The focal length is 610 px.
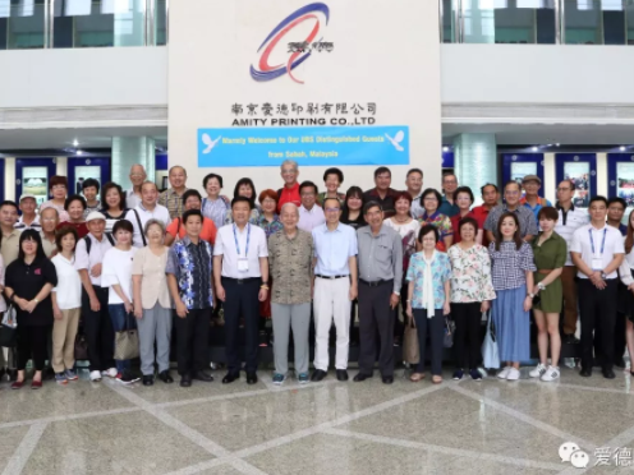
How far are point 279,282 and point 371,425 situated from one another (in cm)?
150

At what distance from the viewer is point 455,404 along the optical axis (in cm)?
440

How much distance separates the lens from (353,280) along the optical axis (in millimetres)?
5058

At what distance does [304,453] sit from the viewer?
3.43 meters

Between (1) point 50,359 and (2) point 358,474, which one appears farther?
(1) point 50,359

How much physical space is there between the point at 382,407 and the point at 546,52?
599 cm

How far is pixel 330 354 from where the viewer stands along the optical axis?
5477 mm

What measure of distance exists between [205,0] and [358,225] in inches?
175

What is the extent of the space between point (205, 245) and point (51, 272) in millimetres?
1228

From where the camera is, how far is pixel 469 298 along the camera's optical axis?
5023mm

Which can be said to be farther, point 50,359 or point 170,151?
point 170,151

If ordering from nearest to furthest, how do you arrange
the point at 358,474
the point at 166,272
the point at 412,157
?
1. the point at 358,474
2. the point at 166,272
3. the point at 412,157

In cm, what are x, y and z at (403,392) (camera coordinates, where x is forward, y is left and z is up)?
(470, -66, -119)

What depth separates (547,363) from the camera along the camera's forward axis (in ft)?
17.0

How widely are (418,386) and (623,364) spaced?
1978mm

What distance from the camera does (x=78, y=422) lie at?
4009mm

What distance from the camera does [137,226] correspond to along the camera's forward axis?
212 inches

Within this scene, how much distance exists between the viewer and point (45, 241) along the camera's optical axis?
5.11 meters

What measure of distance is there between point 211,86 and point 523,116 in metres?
4.18

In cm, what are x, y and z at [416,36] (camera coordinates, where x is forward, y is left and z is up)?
(801, -130, 264)

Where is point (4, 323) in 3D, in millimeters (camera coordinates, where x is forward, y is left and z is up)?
(4957, 2550, -704)

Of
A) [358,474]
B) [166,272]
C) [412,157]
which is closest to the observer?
[358,474]

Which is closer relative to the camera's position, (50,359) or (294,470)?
(294,470)
